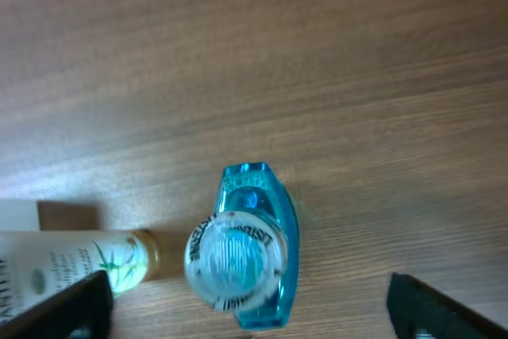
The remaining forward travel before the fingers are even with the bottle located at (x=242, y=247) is 0.5 centimetres.
